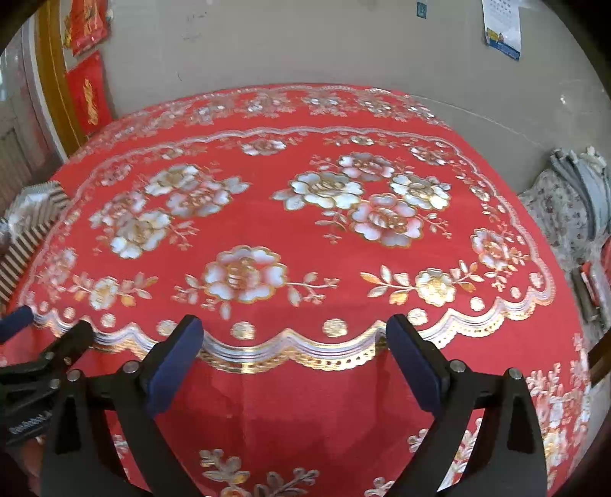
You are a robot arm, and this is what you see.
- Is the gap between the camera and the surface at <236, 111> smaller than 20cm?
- no
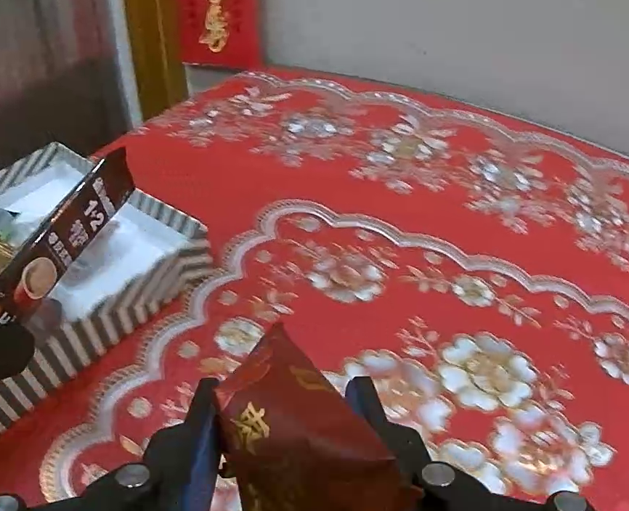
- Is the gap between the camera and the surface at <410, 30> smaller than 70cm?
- yes
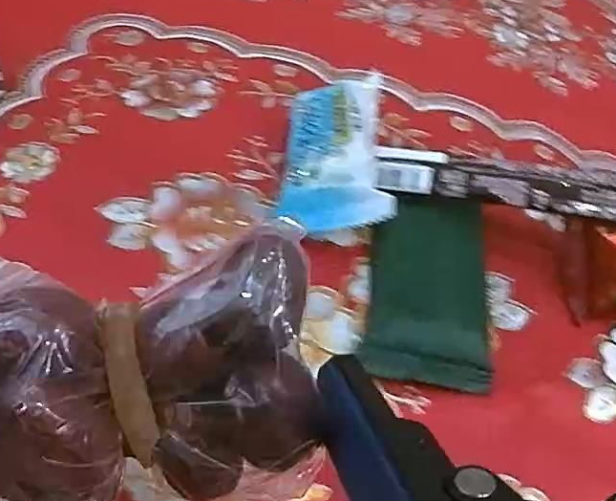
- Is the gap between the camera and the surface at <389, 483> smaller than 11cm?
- yes
